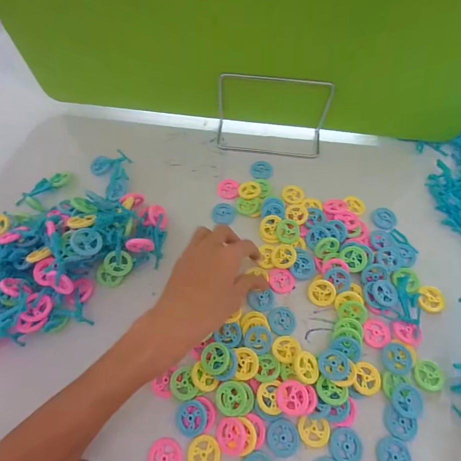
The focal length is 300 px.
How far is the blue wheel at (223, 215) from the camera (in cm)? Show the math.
Opposite edges: (211, 213), (235, 213)
Physical span ≈ 3.1 cm
Span in the image = 235 - 211 = 24 px
Depth = focal length * physical span / span in the image = 300 * 3.1 / 24 = 38.8 cm
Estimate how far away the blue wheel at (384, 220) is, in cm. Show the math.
Opposite edges: (371, 218), (396, 218)
Physical span ≈ 3.3 cm
Span in the image = 396 - 371 = 25 px
Depth = focal length * physical span / span in the image = 300 * 3.3 / 25 = 39.6 cm
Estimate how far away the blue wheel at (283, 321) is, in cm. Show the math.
Opposite edges: (281, 306), (281, 336)
Physical span ≈ 3.2 cm
Span in the image = 336 - 306 = 30 px
Depth = focal length * physical span / span in the image = 300 * 3.2 / 30 = 32.0 cm
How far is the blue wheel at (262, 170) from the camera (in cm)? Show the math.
Opposite edges: (250, 170), (273, 170)
Physical span ≈ 3.2 cm
Span in the image = 273 - 250 = 23 px
Depth = focal length * physical span / span in the image = 300 * 3.2 / 23 = 41.7 cm
